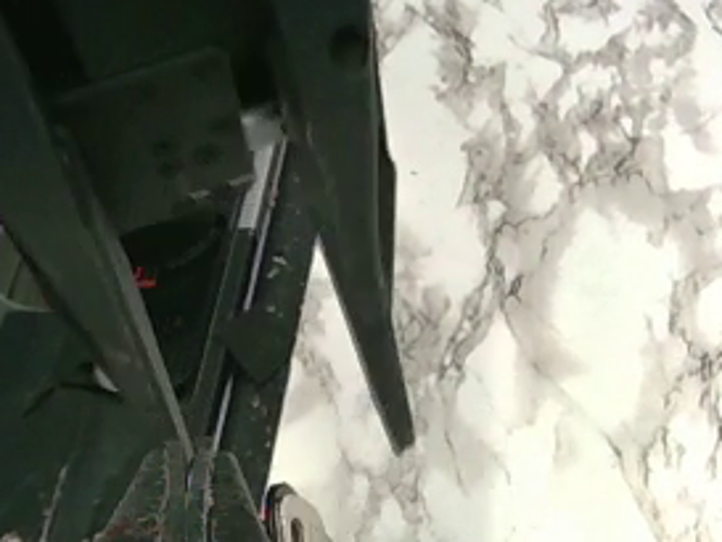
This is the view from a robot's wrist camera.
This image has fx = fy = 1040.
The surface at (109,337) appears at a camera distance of 8.0 inches.
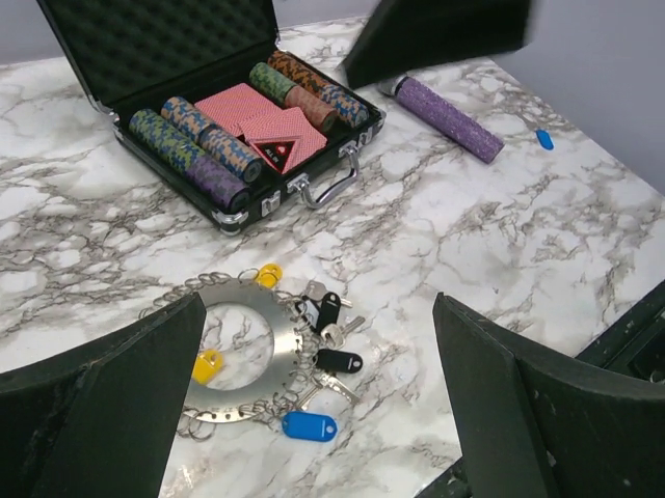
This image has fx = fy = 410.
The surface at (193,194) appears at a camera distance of 17.3 inches.
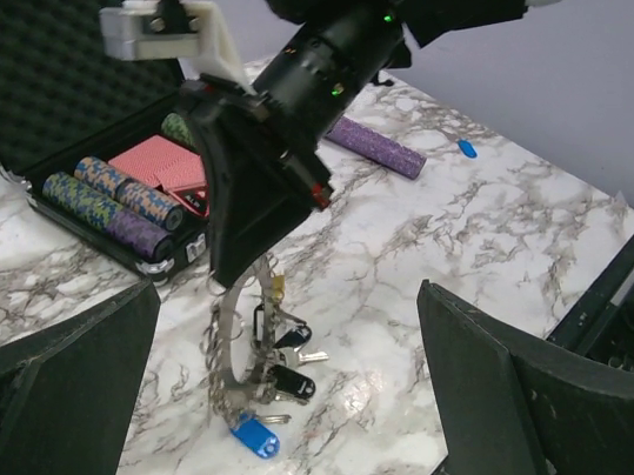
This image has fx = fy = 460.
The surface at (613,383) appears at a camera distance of 2.8 inches.
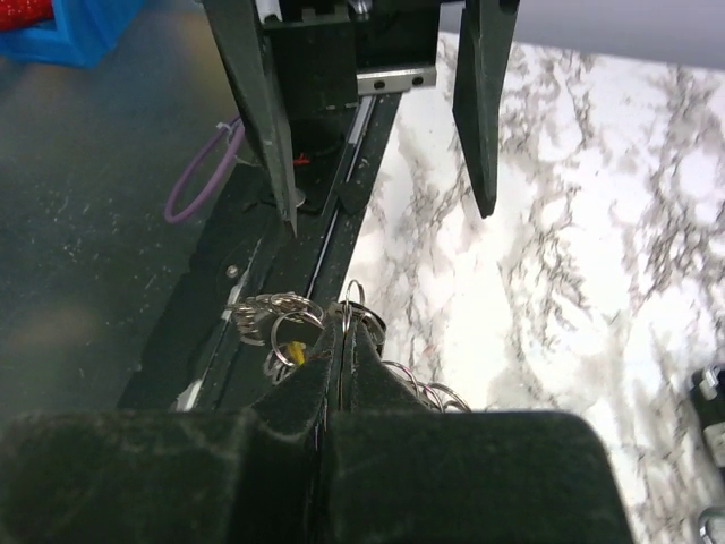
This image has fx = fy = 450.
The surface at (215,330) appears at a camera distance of 15.9 inches.
